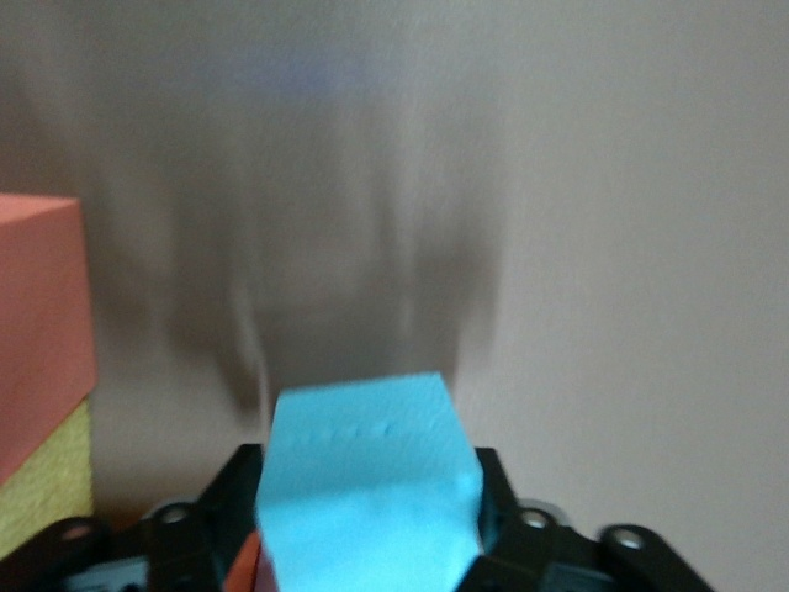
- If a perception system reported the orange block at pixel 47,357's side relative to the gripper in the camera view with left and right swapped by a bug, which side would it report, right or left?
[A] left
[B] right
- B
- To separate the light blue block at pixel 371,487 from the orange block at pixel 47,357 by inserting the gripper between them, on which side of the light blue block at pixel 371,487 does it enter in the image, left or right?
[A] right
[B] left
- B
